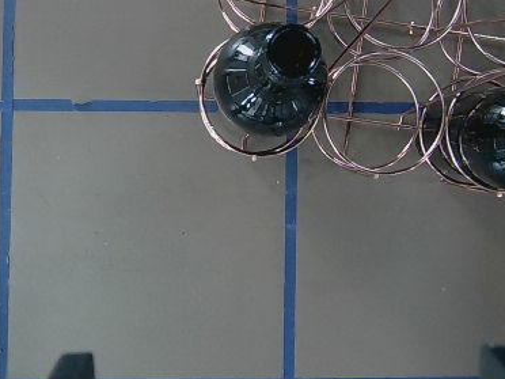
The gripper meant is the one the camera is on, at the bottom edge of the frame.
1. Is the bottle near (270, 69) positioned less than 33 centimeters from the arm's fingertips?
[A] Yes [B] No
[A] Yes
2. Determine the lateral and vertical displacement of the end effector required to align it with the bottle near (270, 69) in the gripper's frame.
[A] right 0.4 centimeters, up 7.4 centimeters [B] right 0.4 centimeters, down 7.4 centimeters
[A] right 0.4 centimeters, up 7.4 centimeters
